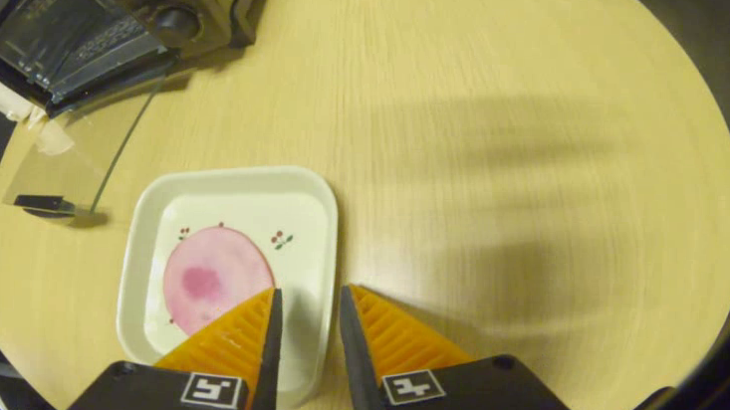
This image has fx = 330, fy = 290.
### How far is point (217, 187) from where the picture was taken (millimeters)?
Close to 184 millimetres.

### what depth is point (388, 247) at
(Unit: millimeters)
Depth: 160 millimetres.

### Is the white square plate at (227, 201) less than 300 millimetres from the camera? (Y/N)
Y

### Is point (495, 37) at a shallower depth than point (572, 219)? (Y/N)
N

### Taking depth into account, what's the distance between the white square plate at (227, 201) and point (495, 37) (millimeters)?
I'd say 229 millimetres.

